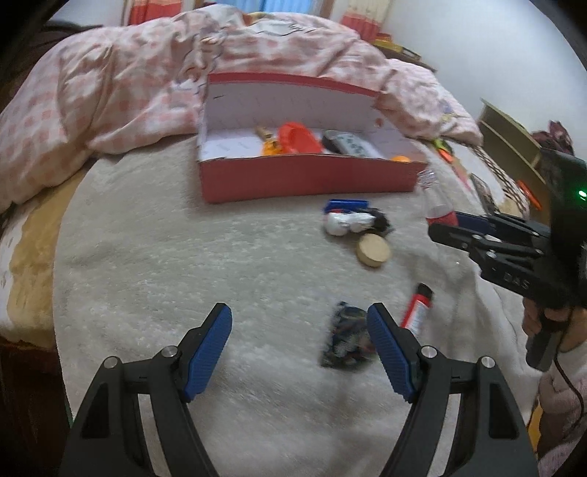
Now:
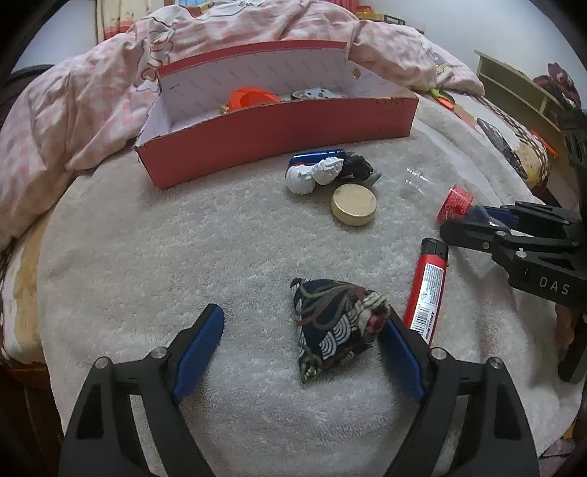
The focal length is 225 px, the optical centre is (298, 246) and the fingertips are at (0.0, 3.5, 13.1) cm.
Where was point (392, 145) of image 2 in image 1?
[401, 200]
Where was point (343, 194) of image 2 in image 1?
[368, 242]
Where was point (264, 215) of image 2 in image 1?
[307, 248]
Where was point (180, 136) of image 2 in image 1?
[242, 163]
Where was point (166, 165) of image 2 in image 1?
[221, 184]
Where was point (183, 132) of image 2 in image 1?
[245, 161]
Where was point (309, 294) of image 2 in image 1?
[344, 315]
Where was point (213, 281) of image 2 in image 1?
[269, 296]
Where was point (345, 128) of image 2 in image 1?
[370, 182]
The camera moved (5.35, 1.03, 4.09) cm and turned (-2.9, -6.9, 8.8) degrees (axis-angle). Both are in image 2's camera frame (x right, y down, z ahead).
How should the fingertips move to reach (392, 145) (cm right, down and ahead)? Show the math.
Same point in image 1: (401, 200)
Lens distortion: noticeable, but triangulation still works here
With the camera's turn undone = (401, 200) rotated by (2.9, 6.9, -8.8) degrees = (427, 166)
Parallax in x = 427 - 392 = 35 px
Pixels from centre = 427 - 298 = 129 px
Depth = (focal length * move right - pixels from centre * move ahead) / parallax = (225 * 5.35 - 129 * 4.09) / 35 = (1203.75 - 527.61) / 35 = 676.14 / 35 = 19.3 cm
Right of the camera: about 9.3 cm
Down from the camera: about -10.0 cm
From the fingertips = (right, down, depth) - fingertips = (9.3, -10.0, 19.3) - (0.0, 3.5, 13.1) = (9.3, -13.5, 6.2) cm
Between the fingers? no
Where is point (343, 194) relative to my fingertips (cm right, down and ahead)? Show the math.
Same point in image 1: (368, 242)
Lens distortion: small
With the camera's turn undone = (368, 242) rotated by (2.9, 6.9, -8.8) degrees = (397, 217)
Parallax in x = 397 - 343 = 54 px
Pixels from centre = 397 - 298 = 99 px
Depth = (focal length * move right - pixels from centre * move ahead) / parallax = (225 * 5.35 - 99 * 4.09) / 54 = (1203.75 - 404.91) / 54 = 798.84 / 54 = 14.8 cm
Right of the camera: about 3.1 cm
Down from the camera: about -3.5 cm
From the fingertips = (right, down, depth) - fingertips = (3.1, -3.5, 14.8) - (0.0, 3.5, 13.1) = (3.1, -7.0, 1.7) cm
Between the fingers? no
